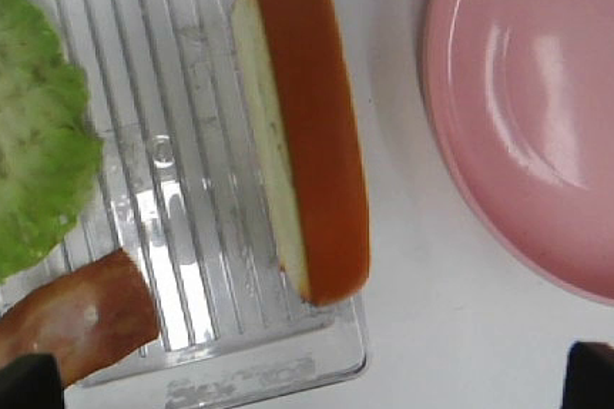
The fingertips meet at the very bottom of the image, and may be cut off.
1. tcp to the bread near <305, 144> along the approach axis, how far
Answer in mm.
65
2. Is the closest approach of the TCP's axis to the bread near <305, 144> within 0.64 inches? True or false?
false
